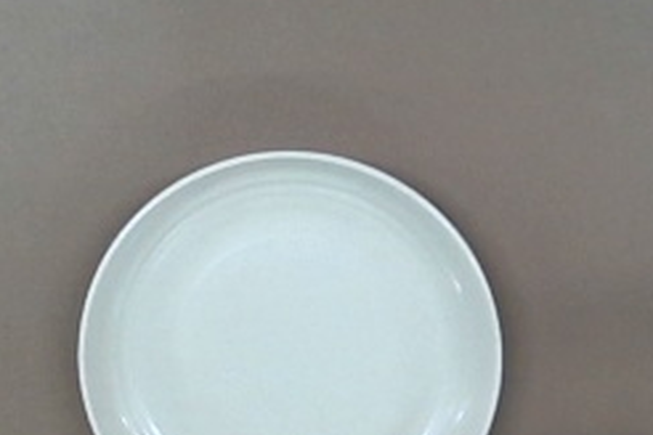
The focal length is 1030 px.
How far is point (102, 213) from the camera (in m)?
0.495
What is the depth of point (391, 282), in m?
0.494
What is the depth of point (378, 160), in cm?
48.9
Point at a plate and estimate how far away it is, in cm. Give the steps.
Position in the image: (293, 343)
Opposite edges: (80, 356), (500, 356)
Apparent size = 500 - 80 = 420 px
Real size ~ 19.7 cm
Distance = focal length * real size / apparent size = 1030 * 19.7 / 420 = 48.3 cm
